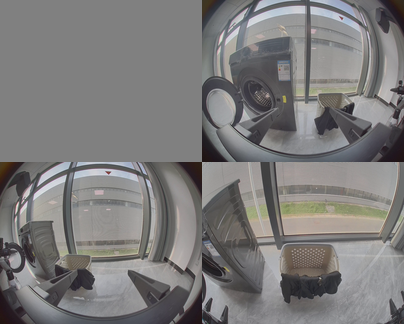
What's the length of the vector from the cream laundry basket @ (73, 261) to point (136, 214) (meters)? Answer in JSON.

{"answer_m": 1.364}

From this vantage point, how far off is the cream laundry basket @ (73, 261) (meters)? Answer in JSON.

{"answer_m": 0.699}

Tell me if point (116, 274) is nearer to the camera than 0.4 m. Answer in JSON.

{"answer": false}

